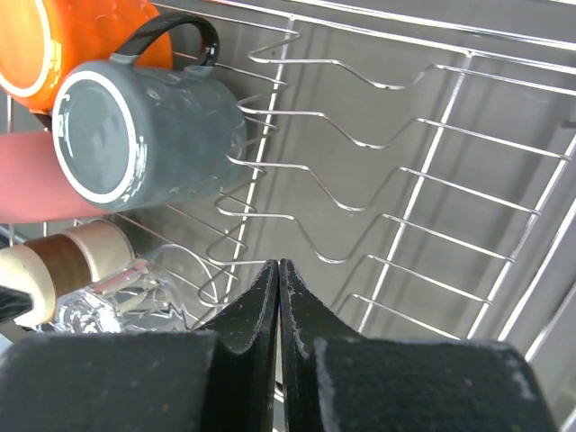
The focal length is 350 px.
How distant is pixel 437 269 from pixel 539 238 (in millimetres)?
61

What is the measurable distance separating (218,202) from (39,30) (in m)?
0.16

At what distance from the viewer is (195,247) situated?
327 mm

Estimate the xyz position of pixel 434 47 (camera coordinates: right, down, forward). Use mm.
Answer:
(89, -104, 212)

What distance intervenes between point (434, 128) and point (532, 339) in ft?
0.48

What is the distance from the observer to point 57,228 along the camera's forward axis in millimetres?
418

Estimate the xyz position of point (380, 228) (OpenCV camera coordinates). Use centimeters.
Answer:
(6.6, 0.6, 25.1)

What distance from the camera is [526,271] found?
215mm

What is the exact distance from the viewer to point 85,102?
0.19 m

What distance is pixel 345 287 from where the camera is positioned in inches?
10.66

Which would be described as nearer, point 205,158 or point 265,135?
point 205,158

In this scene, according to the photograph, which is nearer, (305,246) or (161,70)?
(161,70)

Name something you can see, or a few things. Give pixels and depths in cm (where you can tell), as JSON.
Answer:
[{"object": "black handle", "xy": [171, 36]}, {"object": "grey cup", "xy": [144, 145], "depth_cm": 17.7}, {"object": "orange cup", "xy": [54, 45], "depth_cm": 19.6}]

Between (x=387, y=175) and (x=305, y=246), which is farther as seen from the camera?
(x=305, y=246)

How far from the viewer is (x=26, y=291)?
0.849 ft

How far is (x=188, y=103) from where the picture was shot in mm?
202

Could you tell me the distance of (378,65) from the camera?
9.00 inches

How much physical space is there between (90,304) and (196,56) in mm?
201
